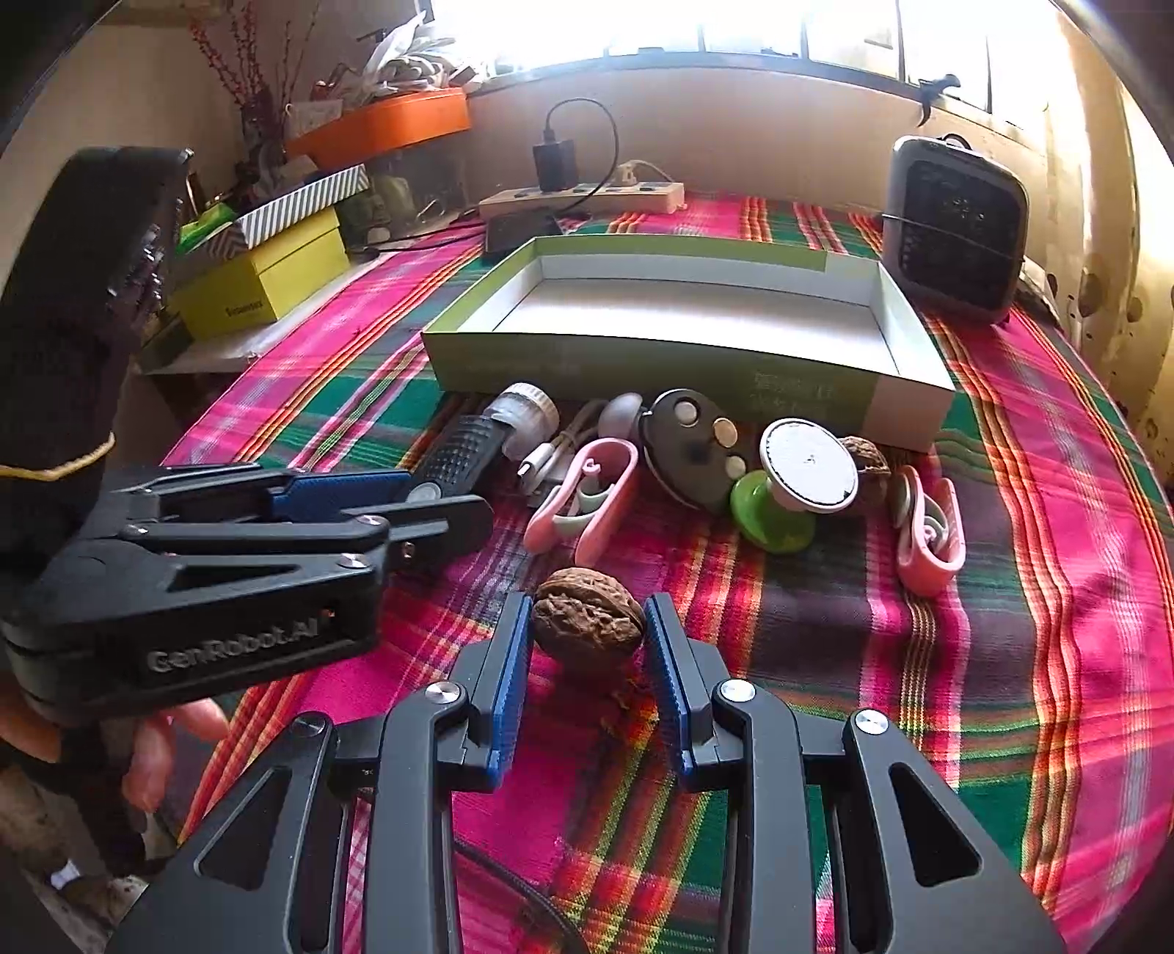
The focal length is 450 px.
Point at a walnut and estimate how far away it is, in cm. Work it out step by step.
Position in the image: (588, 613)
Edge pixels: (540, 585), (632, 654)
Span in pixels = √((632 - 540)² + (654 - 585)²) = 115 px
Real span ≈ 2.9 cm
Depth = focal length × real span / span in pixels = 450 × 2.9 / 115 = 11.3 cm
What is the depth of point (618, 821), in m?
0.093
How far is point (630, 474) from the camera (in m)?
0.149
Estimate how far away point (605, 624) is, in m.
0.106
